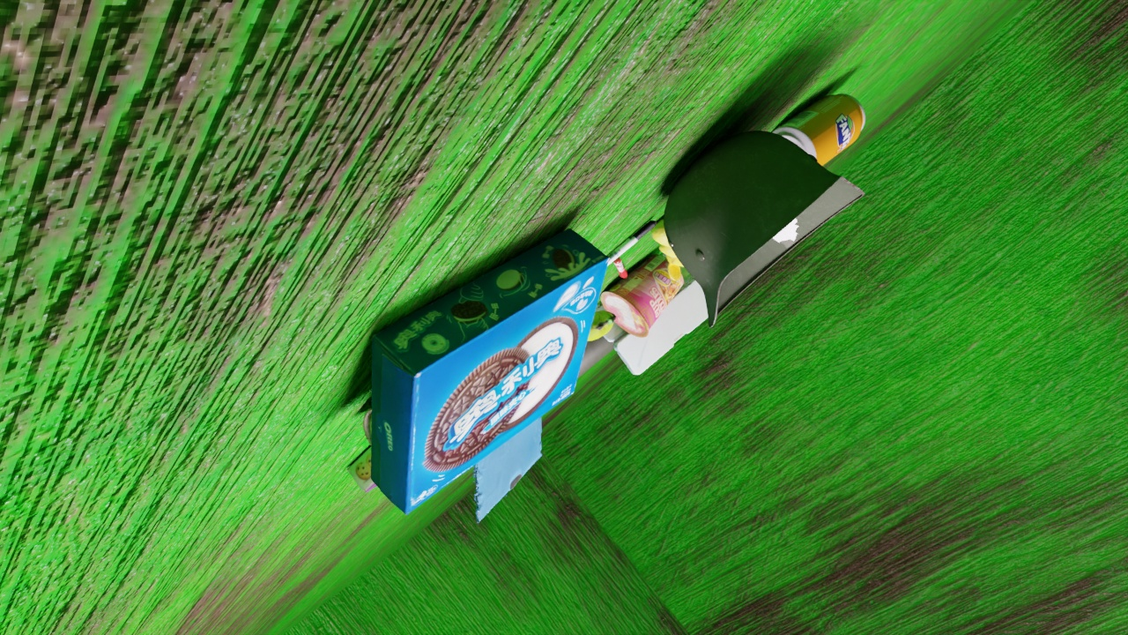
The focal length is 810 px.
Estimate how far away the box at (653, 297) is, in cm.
133.8
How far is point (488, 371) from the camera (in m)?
0.717
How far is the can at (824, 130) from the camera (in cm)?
114.2
